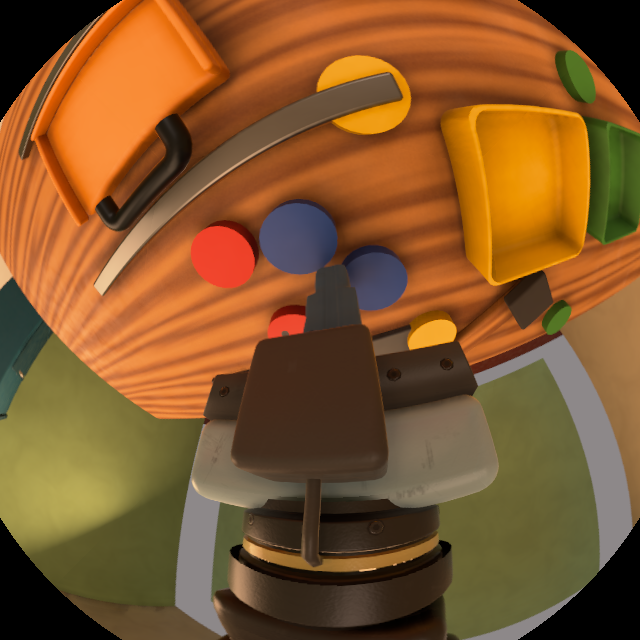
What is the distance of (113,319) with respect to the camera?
0.215m

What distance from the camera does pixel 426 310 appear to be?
195mm

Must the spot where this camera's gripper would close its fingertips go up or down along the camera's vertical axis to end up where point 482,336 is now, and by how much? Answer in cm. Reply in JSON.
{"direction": "down", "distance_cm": 4.4}

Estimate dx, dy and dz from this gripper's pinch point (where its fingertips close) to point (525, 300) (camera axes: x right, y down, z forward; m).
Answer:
(0.178, 0.008, -0.009)

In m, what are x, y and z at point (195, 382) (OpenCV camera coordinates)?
(-0.189, 0.095, 0.300)

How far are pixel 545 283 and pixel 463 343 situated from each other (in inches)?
4.30

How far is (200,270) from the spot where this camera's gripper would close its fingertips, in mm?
104

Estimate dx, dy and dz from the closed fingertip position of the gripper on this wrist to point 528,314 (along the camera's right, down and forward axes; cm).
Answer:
(19.6, 2.0, 0.1)

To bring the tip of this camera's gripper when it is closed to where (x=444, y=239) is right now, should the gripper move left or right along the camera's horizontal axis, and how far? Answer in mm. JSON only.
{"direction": "right", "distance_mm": 85}

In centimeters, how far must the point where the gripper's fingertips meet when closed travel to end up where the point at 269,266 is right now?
5.4

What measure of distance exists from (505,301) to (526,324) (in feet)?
0.158

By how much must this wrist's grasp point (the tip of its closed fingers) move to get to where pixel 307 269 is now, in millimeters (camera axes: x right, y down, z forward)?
(-19, -10, 1)

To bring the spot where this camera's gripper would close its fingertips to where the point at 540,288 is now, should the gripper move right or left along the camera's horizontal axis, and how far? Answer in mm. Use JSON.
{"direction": "right", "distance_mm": 192}

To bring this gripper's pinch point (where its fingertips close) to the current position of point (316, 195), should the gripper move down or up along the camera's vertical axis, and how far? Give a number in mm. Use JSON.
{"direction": "up", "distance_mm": 55}

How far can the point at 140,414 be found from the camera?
181.1 cm

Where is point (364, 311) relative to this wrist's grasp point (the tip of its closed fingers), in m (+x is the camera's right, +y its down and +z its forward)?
(0.029, 0.018, 0.043)

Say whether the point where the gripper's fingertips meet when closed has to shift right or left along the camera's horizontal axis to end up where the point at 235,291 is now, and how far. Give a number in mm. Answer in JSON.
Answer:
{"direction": "left", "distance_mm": 83}

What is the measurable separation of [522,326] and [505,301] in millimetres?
45

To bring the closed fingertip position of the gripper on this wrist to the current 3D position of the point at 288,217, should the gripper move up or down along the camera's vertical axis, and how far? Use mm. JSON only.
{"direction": "up", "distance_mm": 38}

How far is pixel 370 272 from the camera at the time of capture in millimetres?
157
